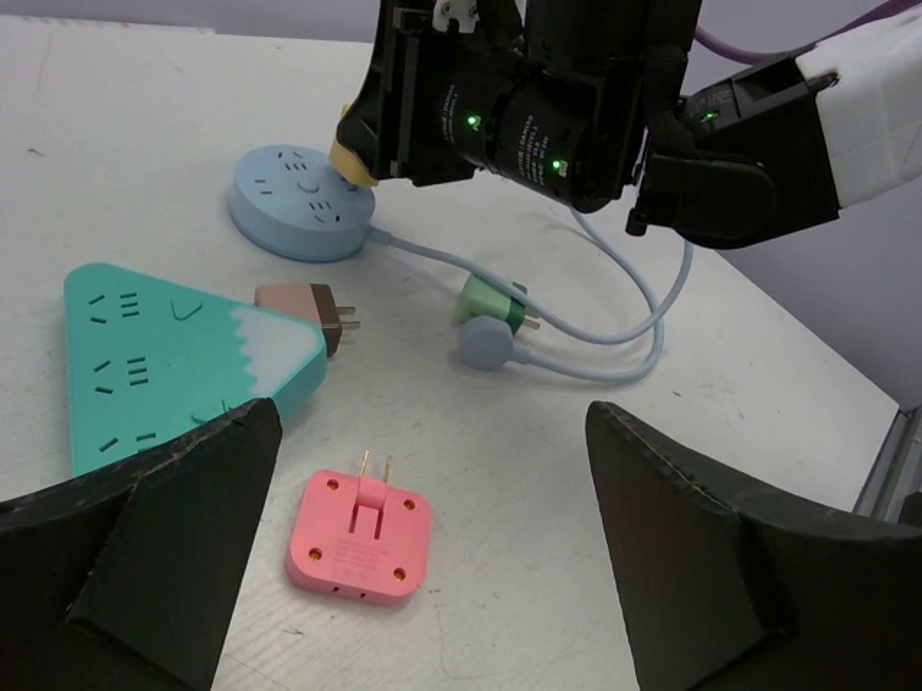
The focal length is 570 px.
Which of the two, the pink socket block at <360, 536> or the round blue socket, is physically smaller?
The pink socket block.
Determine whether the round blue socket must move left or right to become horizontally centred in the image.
Right.
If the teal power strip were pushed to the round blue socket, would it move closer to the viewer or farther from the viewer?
Farther.
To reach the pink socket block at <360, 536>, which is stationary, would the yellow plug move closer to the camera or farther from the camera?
Closer.
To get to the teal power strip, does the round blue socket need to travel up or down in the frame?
Down.
